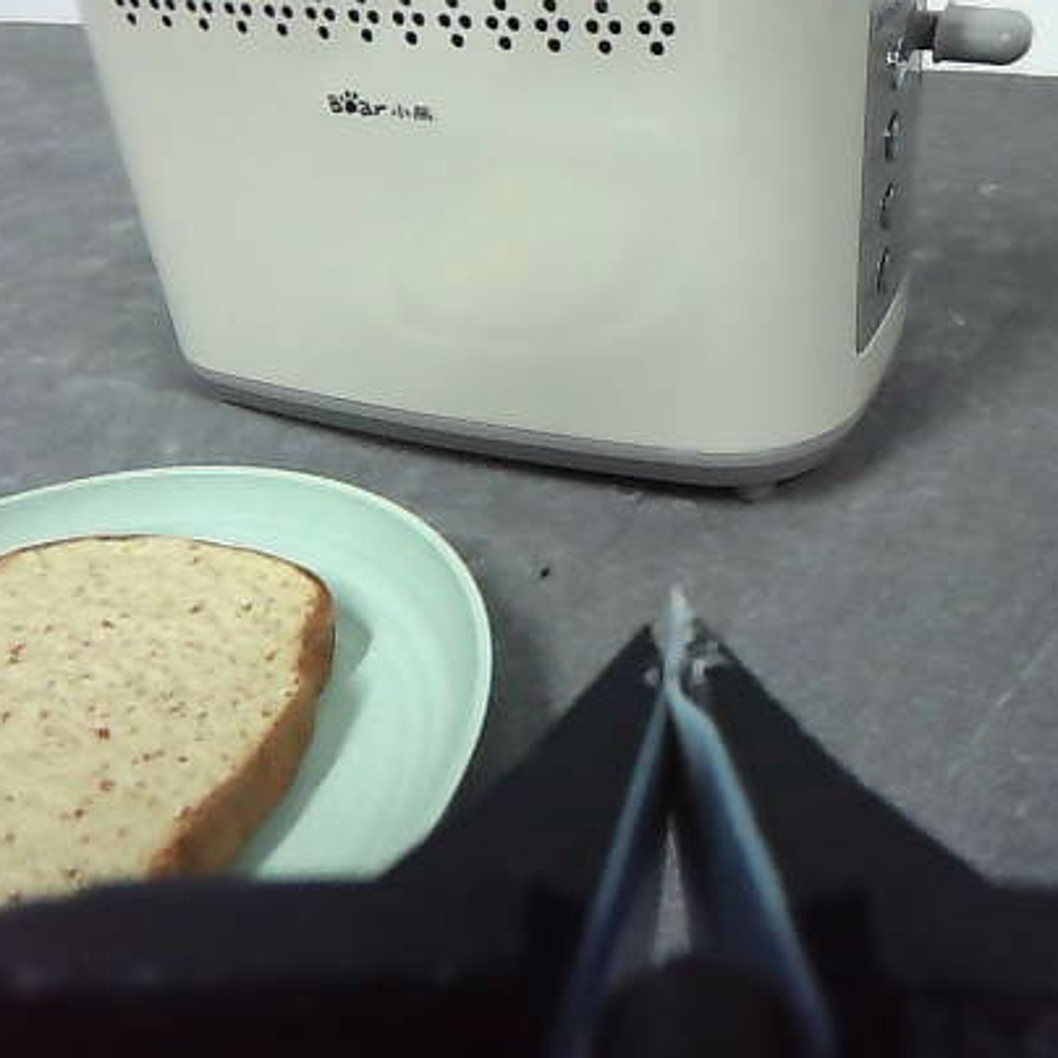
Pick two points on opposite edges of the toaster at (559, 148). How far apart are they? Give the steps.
Real size ~ 24.3 cm
Opposite edges: (125, 158), (915, 140)
Size in the image = sqrt((915 - 125)**2 + (158 - 140)**2) = 790 px
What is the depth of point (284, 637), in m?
0.292
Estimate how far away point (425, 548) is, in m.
0.315
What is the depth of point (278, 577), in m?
0.313
